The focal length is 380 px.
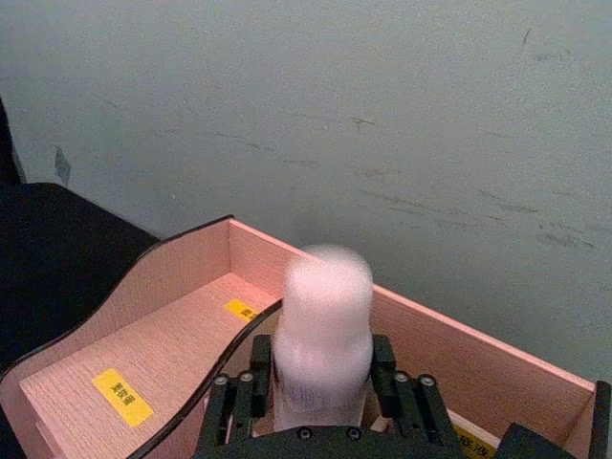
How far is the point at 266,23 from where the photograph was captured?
328 mm

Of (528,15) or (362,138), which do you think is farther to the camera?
(362,138)

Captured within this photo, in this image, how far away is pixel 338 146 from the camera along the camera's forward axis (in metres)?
0.332

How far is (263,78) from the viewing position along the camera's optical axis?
0.353 m

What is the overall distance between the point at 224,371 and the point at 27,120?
2.516 ft

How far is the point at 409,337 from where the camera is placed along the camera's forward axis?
0.785ft

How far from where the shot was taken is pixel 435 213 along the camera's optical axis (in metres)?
0.300

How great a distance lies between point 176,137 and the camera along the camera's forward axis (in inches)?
18.32

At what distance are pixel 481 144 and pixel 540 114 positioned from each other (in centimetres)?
3.9

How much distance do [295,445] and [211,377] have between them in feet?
0.378

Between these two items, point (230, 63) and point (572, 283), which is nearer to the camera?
point (572, 283)

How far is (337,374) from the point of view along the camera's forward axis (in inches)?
5.38

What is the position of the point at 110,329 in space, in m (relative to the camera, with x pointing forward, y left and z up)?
(0.268, 0.139, -0.072)

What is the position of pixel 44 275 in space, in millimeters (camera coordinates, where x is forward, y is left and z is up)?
(470, 327, -58)

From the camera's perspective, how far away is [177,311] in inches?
11.69

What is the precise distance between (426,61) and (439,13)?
0.030 m

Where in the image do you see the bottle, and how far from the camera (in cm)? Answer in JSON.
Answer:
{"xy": [323, 335], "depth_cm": 13.2}

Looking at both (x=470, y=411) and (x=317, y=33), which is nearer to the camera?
(x=470, y=411)
